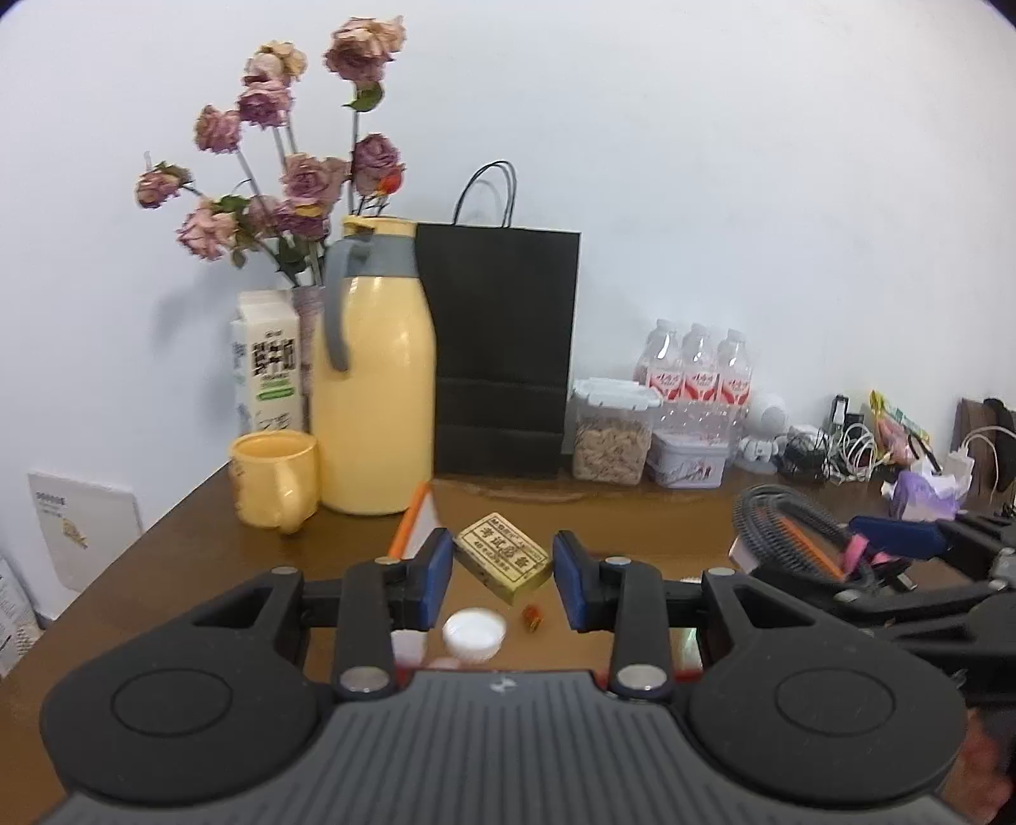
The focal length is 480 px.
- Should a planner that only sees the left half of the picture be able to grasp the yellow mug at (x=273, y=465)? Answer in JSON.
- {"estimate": "yes"}
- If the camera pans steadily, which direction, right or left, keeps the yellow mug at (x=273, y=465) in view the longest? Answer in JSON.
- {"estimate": "left"}
